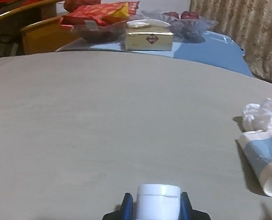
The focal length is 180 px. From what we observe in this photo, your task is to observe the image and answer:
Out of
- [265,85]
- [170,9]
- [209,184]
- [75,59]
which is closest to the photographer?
[209,184]

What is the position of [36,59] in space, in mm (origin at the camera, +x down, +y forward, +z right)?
(-158, 454, -282)

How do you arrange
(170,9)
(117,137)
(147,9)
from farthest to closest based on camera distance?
(170,9) → (147,9) → (117,137)

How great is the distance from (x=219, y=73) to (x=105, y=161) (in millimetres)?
311

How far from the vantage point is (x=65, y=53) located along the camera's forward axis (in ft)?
1.53

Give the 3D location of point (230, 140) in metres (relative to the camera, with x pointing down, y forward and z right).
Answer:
(0.034, 0.200, 0.116)

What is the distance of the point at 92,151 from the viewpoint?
0.610 feet

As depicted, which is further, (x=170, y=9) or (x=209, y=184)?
(x=170, y=9)

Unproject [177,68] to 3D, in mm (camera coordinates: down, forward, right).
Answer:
(-90, 365, 83)

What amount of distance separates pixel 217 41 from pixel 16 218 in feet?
2.62

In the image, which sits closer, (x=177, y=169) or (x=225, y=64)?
(x=177, y=169)

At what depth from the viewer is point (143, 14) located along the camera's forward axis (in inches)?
22.75

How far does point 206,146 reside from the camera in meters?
0.19

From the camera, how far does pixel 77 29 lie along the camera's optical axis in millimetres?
444

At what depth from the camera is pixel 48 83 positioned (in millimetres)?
321

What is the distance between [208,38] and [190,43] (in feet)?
0.60

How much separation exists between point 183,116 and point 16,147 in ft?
0.73

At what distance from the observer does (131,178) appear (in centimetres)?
15.9

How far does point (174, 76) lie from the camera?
335 mm

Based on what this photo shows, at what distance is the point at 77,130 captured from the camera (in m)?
0.21

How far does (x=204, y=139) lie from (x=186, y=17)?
52.3 centimetres

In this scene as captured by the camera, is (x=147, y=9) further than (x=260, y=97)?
Yes

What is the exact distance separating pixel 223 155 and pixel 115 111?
0.481 ft
